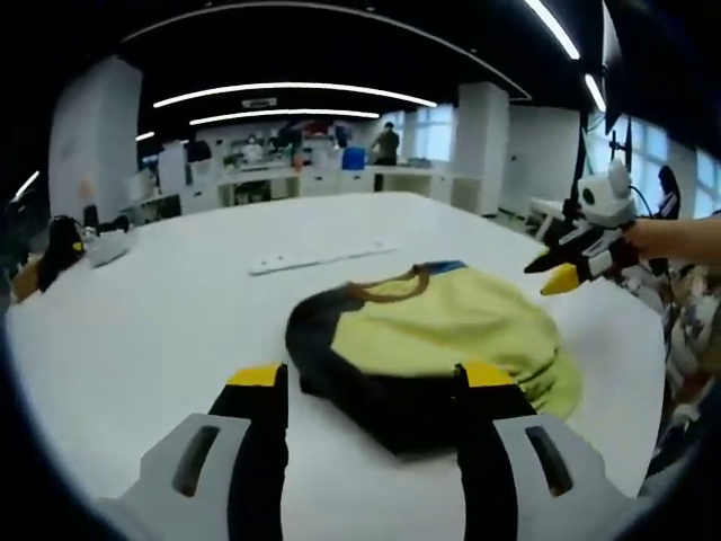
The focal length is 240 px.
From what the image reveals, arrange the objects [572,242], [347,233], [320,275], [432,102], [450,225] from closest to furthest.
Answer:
[572,242] < [320,275] < [347,233] < [450,225] < [432,102]

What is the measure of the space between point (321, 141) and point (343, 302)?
562.8 centimetres

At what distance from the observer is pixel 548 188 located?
3211mm

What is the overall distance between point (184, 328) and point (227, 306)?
0.07 meters

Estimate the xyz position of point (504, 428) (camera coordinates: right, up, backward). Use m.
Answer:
(0.044, -0.054, -0.056)

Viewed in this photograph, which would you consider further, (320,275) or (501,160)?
(501,160)

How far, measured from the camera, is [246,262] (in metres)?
0.41

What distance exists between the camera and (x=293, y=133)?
4684mm

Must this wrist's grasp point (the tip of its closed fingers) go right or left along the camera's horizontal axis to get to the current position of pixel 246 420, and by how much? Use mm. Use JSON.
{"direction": "left", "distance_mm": 38}

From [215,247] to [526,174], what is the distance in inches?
189.25

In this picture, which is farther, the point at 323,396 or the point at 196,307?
the point at 196,307

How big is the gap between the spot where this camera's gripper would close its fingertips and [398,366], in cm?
6.5

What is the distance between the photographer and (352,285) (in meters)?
0.34

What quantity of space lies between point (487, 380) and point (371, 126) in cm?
653.1

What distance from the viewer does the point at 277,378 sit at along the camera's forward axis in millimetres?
85

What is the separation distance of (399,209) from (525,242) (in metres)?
0.44

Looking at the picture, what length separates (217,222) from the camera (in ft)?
2.12

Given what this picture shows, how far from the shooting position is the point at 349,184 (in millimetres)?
2481

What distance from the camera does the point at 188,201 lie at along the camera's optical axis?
172.0 centimetres

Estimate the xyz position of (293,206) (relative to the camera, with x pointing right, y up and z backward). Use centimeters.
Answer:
(-27.4, 21.3, -80.6)

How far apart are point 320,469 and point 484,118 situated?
14.943 ft

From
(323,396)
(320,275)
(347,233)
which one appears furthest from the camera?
(347,233)

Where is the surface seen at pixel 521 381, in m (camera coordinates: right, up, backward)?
(0.120, -0.091, -0.145)

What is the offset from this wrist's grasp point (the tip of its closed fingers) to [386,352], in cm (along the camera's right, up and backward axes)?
(1.7, -2.2, -7.0)

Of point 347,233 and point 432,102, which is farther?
point 432,102

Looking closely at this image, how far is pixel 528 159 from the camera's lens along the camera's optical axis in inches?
134.70

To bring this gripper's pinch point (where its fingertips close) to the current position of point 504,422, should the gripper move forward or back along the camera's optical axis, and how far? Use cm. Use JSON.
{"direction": "back", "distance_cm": 6.4}
